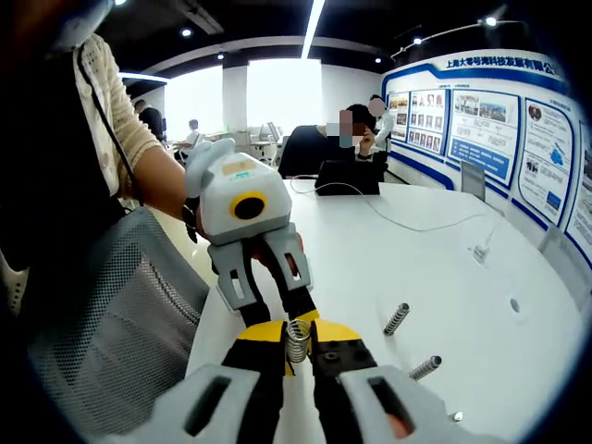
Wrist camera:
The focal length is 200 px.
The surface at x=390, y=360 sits 180 millimetres from the camera.
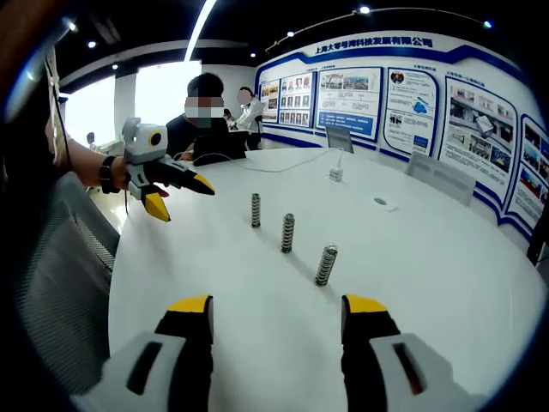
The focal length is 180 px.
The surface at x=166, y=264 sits 208 millimetres from the camera.
